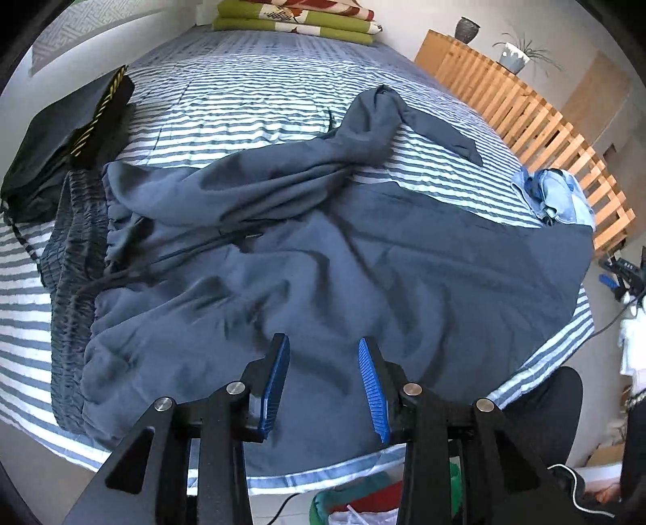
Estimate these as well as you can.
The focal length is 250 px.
does point (307, 248) sit further than 410 millimeters away from the lens
Answer yes or no.
=> No.
Point (214, 114) vs point (406, 338): is the first one farther from the camera? Answer yes or no.
=> Yes.
checking depth order, point (199, 155) or point (129, 198) nearer the camera?
=> The closer one is point (129, 198).
camera to point (209, 171) distance pls
Measure in mm. A rough figure will do.
=> I'd say 212 millimeters.
how far away is point (146, 302) from the camera in this shot
Measure in mm. A rough figure will do.
=> The camera is 198 millimeters from point (146, 302).
